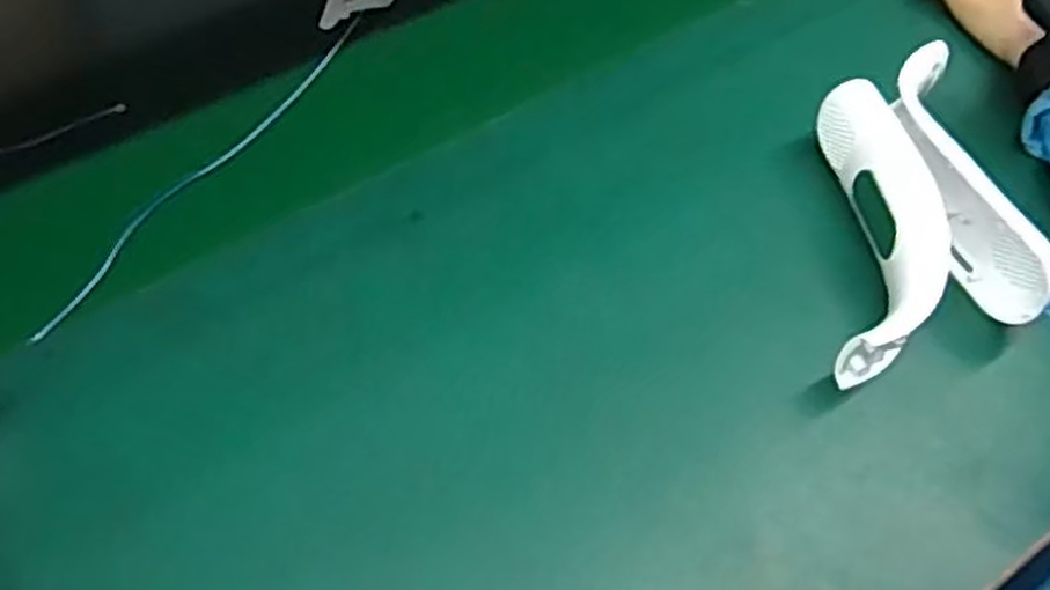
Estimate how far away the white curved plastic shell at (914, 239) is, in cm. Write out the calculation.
Edge pixels: (861, 77), (882, 372)
Actual span ~ 16.6 cm
Span in the image = sqrt((882 - 861)**2 + (372 - 77)**2) = 296 px
Focal length ~ 830 px
Depth = focal length * actual span / span in the image = 830 * 16.6 / 296 = 46.5 cm
